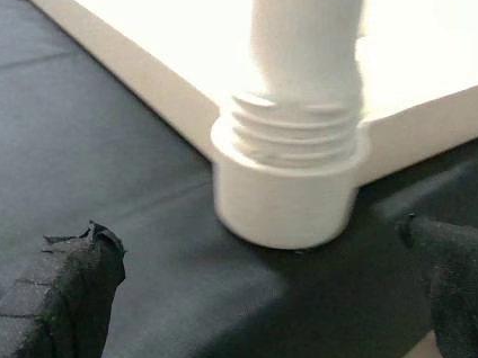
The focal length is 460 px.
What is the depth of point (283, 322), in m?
0.155
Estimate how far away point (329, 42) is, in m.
0.130
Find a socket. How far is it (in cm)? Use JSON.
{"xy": [294, 142], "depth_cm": 14.3}
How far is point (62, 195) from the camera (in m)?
0.202
